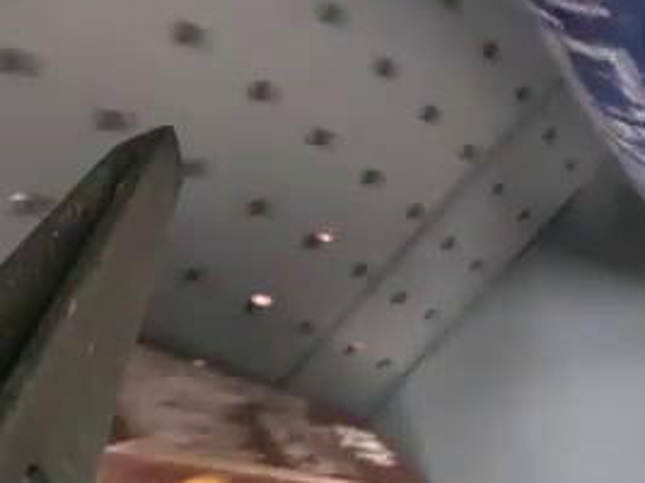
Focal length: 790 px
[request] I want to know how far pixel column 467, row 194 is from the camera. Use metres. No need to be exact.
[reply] Maybe 0.25m.
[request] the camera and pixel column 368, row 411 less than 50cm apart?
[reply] Yes.
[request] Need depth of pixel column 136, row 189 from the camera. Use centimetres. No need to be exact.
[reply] It's 11cm away.
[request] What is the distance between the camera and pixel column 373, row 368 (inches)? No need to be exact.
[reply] Roughly 11in.
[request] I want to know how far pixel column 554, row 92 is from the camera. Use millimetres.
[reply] Maybe 244mm.
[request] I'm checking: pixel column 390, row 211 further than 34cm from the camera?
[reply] No.
